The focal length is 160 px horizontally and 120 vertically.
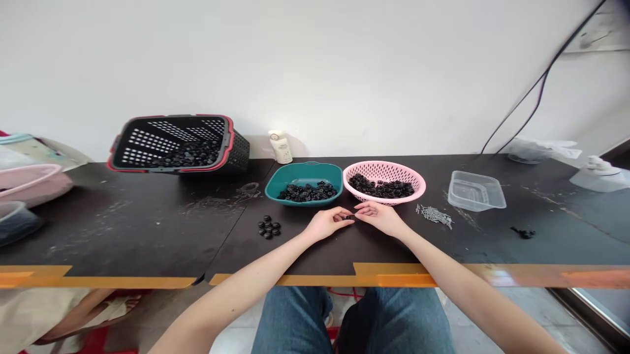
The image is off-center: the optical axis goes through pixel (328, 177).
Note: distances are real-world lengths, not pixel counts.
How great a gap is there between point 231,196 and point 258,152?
0.928 ft

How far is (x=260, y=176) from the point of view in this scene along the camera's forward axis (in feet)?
2.059

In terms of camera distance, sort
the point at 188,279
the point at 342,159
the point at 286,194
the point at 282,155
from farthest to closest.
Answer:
the point at 342,159
the point at 282,155
the point at 286,194
the point at 188,279

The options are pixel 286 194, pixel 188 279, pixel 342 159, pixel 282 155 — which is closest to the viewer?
pixel 188 279

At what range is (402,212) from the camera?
1.477ft

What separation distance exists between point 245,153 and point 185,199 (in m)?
0.289

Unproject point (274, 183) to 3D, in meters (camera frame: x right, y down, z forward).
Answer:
(-0.163, 0.024, 0.468)

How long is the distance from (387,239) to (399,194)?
0.523 ft

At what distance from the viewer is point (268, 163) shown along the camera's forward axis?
27.39 inches

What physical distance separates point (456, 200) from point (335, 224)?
1.252 feet

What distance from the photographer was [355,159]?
0.725 m

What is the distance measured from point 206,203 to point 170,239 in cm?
14.1

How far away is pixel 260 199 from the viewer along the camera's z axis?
504 millimetres

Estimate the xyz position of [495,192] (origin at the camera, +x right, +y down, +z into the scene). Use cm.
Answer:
(47.9, 5.8, 44.5)

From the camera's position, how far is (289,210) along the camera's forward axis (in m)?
0.496

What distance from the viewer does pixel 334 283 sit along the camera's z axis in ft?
0.991

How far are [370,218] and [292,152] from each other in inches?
20.43

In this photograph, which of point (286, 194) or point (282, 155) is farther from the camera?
point (282, 155)

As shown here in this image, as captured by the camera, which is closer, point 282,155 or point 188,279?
point 188,279

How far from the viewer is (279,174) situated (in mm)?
511

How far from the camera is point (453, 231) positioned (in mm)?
389

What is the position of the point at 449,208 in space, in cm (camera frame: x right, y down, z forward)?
(35.0, 12.2, 45.1)
